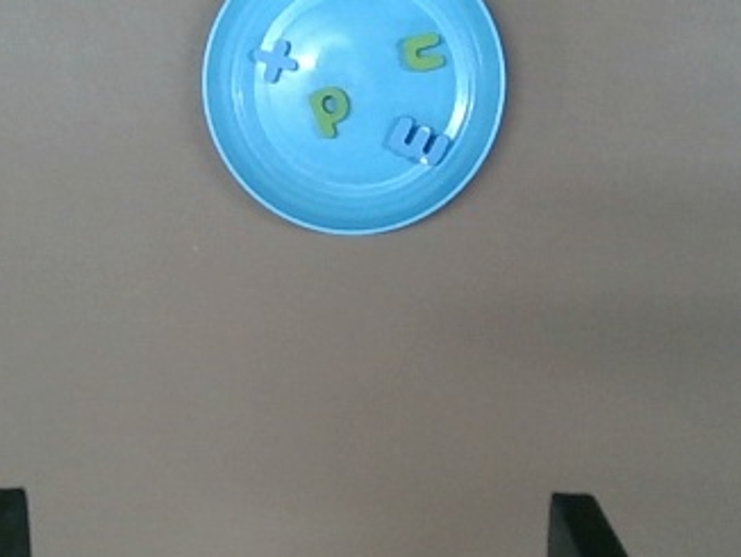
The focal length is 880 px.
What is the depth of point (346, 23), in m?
0.594
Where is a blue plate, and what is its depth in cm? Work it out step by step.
Location: (353, 53)
Edges: (203, 81), (503, 81)
Span in the image = 503 - 203 = 300 px
Real span ≈ 19.8 cm
Distance = focal length × real span / span in the image = 880 × 19.8 / 300 = 58.1 cm
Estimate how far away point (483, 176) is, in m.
0.607
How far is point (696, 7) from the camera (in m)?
0.589
